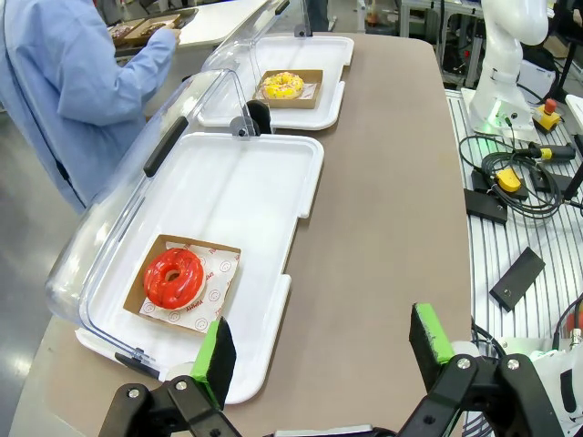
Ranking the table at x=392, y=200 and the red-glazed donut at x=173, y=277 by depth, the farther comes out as the table.
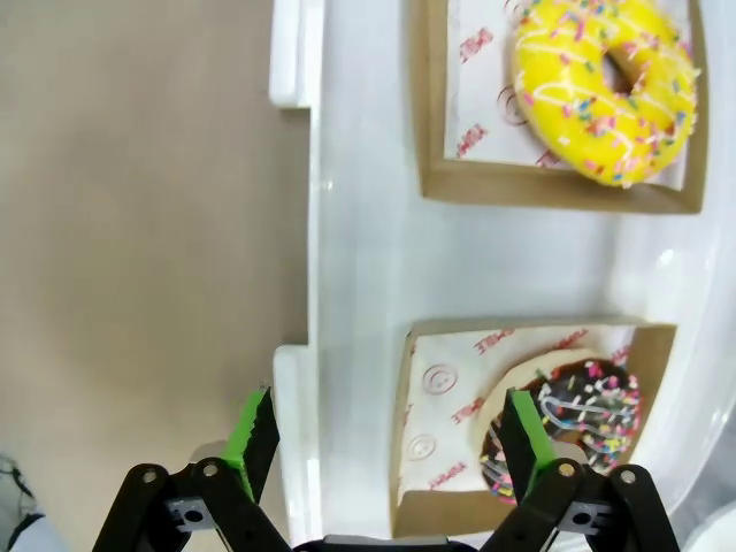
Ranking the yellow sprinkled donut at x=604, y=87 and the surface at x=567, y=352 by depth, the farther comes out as the surface at x=567, y=352.
